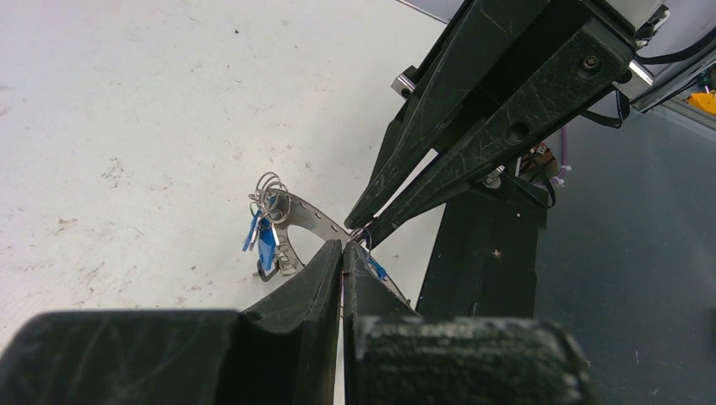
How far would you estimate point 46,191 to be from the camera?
0.356 m

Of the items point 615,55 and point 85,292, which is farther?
point 85,292

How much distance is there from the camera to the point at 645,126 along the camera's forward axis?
65.3 centimetres

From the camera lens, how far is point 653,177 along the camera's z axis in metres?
0.588

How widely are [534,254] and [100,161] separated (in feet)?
1.679

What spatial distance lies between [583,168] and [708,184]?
10.13 inches

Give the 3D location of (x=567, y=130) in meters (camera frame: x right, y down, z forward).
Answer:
(0.347, -0.126, 0.593)

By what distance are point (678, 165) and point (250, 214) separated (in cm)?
71.1

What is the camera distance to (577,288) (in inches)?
17.76

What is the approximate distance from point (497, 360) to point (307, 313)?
5.2 cm

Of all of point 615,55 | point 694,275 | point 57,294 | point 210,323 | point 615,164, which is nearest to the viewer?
point 210,323

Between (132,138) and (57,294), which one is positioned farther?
(132,138)

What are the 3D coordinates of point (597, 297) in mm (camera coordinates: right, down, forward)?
(301, 113, 451)

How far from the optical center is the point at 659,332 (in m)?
0.448

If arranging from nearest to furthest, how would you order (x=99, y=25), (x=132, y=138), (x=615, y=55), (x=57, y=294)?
1. (x=615, y=55)
2. (x=57, y=294)
3. (x=132, y=138)
4. (x=99, y=25)

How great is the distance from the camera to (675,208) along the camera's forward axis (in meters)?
0.566

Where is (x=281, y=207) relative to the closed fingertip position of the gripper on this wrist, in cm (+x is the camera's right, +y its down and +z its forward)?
(-3.7, -1.6, 5.6)

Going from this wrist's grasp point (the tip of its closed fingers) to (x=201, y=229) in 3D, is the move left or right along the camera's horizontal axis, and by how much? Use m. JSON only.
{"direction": "left", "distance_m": 0.154}

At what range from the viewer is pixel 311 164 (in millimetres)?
445

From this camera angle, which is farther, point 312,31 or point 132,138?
point 312,31

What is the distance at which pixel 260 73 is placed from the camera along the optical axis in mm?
494

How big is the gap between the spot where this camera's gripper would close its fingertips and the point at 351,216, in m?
0.024

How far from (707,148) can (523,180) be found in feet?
1.470

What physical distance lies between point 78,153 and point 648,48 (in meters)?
0.872

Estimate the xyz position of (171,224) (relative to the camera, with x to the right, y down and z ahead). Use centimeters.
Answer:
(-18.8, 1.8, 37.0)

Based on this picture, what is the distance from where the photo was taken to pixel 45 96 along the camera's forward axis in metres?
0.404

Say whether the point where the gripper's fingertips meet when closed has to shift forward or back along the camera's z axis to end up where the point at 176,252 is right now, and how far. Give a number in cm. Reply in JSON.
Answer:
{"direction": "forward", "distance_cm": 20.9}
